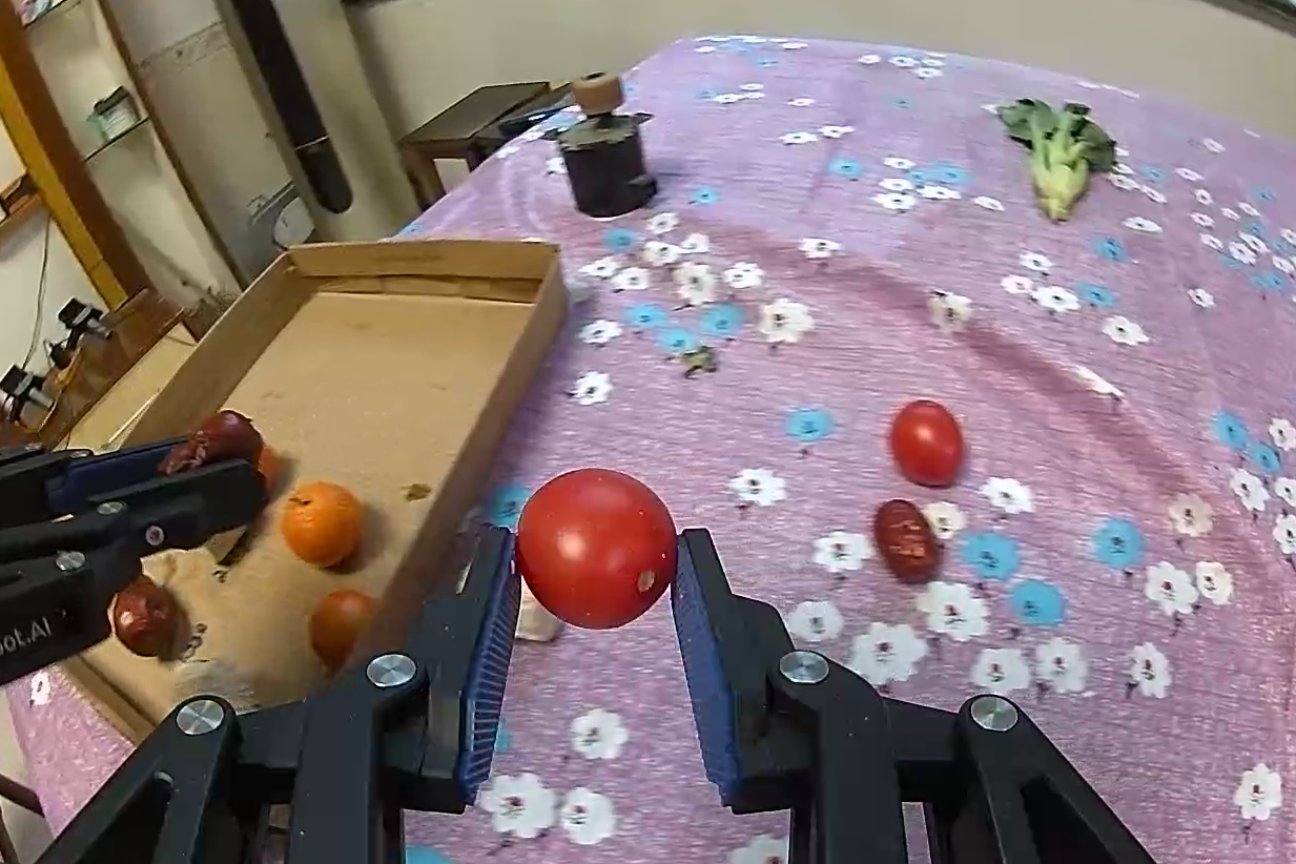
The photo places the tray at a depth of 30.8 cm.
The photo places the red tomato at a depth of 10.8 cm.
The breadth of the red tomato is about 2.9 cm.
